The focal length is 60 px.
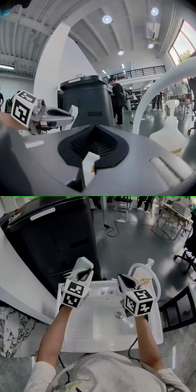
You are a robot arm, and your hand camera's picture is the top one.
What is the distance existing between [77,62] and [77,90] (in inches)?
84.60

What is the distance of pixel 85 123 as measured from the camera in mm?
484

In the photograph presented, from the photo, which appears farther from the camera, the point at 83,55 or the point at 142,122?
the point at 83,55

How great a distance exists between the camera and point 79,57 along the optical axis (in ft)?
7.096

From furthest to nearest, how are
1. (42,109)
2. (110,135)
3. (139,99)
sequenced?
(139,99), (42,109), (110,135)

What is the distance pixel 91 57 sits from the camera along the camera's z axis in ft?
16.731

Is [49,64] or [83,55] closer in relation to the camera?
[49,64]

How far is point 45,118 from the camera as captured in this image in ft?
0.426

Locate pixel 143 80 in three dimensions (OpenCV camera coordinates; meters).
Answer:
(3.933, -1.475, 4.162)

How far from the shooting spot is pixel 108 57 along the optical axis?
16.584 feet

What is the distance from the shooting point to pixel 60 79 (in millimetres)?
1374

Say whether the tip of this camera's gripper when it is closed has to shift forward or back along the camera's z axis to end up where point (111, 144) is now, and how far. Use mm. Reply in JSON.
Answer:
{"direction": "back", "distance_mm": 43}

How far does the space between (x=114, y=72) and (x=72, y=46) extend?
5039 millimetres

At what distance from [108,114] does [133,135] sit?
1.455 ft

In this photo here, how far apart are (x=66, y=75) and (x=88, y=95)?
5.044ft

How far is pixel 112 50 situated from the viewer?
14.465 ft

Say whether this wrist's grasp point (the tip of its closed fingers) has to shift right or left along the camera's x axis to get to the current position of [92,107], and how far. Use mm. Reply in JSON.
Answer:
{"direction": "left", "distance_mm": 36}

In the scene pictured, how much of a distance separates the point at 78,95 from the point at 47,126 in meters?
0.399

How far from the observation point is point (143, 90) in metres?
4.419

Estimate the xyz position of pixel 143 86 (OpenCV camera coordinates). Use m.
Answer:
(4.603, -1.103, 4.906)

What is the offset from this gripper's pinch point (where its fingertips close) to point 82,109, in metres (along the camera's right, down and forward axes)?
(-0.127, 0.048, 0.393)

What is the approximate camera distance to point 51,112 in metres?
0.166

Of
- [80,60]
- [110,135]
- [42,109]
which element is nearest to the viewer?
[110,135]

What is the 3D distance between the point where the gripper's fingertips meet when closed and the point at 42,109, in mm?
168

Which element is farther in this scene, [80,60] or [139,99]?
[139,99]

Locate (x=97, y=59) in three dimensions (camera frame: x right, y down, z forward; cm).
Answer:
(-7.3, -405.0, 531.3)

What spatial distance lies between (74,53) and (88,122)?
2.641 metres
